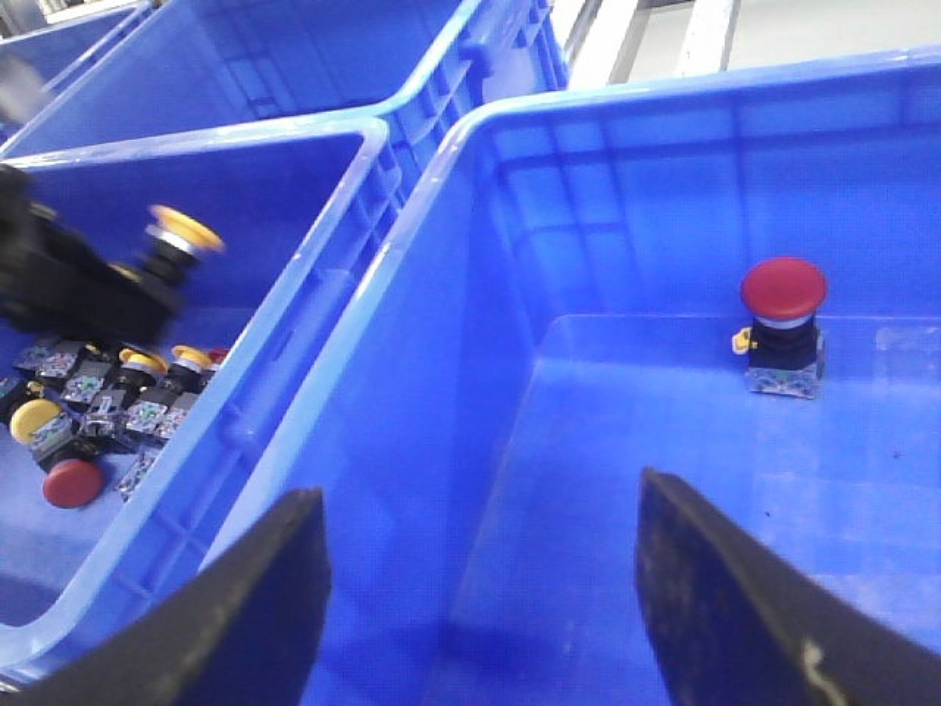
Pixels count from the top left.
The axial distance from the jaws to the red button @ [782, 327] is 219 millimetres.
The red button @ [782, 327] lies to the gripper's right.
